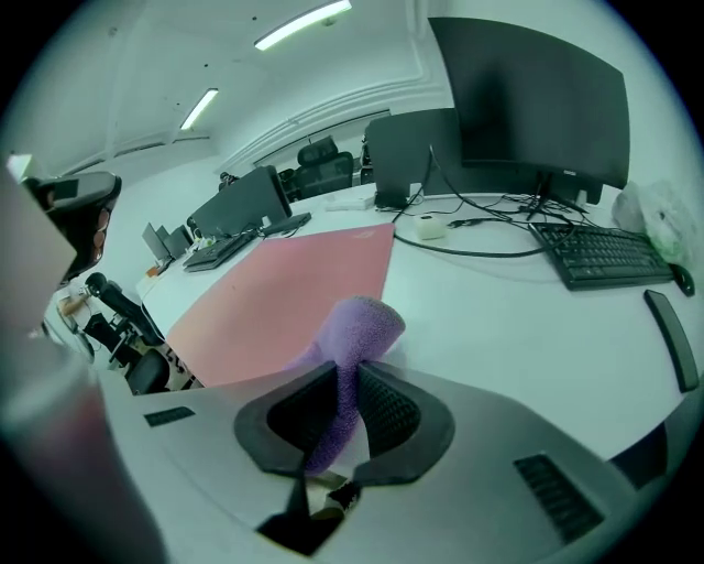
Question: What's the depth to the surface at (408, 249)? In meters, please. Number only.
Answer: 0.268

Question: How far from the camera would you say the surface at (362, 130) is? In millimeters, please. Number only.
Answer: 2618

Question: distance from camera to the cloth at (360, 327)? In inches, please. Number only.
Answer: 4.3

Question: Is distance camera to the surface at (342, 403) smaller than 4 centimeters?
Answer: Nope.

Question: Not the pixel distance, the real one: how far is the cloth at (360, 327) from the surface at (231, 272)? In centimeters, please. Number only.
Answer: 44.6

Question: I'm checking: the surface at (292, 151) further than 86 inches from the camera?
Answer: Yep.

